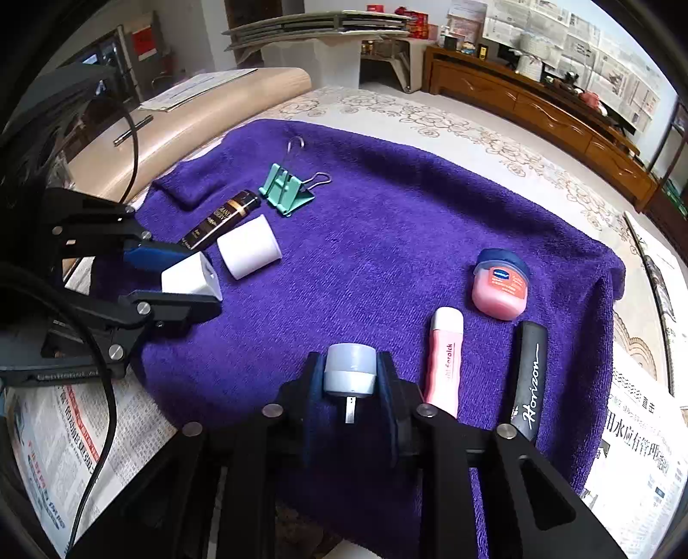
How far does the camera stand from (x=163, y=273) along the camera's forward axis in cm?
12.8

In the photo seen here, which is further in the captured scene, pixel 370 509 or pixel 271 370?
pixel 271 370

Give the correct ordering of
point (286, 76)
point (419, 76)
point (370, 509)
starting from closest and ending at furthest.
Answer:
point (370, 509) → point (286, 76) → point (419, 76)

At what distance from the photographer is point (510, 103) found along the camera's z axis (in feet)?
3.74

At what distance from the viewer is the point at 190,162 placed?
17.6 centimetres

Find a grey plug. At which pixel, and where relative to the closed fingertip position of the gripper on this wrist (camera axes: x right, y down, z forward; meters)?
(348, 374), offset (-0.001, -0.004, -0.025)

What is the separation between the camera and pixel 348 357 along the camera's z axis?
10.8 centimetres

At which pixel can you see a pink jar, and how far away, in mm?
(498, 286), 128 mm

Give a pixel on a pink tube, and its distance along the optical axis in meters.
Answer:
[445, 370], 0.113 meters

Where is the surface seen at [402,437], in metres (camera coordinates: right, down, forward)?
(0.016, 0.042, 0.068)

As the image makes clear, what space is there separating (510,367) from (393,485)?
0.285ft

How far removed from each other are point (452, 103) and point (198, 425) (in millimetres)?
1976

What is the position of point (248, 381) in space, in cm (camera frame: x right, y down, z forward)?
(-5.2, 4.5, 12.5)

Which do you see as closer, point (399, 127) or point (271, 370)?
point (271, 370)

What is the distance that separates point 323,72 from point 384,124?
1.18 metres

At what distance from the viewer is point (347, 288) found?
5.92 inches

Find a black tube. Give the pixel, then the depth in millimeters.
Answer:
(529, 383), 107 millimeters

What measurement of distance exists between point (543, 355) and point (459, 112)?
1.74 meters

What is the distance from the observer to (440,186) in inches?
6.83

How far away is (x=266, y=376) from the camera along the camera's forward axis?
4.97 inches

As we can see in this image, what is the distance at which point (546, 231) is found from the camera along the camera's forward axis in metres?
0.14
